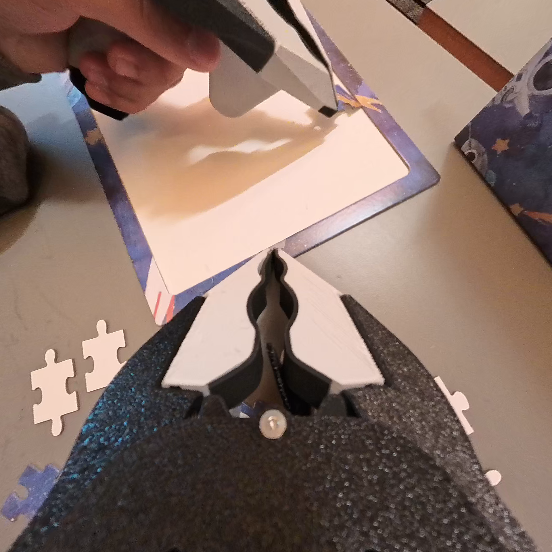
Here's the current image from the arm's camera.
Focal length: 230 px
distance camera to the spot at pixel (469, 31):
7.3 in
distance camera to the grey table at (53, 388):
5.7 in
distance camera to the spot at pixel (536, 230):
5.6 in
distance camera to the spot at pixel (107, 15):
3.9 in
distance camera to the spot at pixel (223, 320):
3.3 in
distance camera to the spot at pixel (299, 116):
7.1 in
